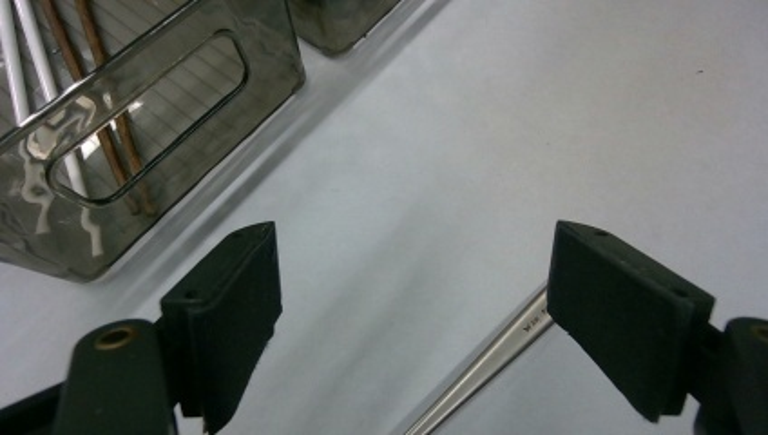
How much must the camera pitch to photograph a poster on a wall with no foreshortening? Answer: 69 deg
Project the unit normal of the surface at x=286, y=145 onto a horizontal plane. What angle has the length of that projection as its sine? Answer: 0 deg
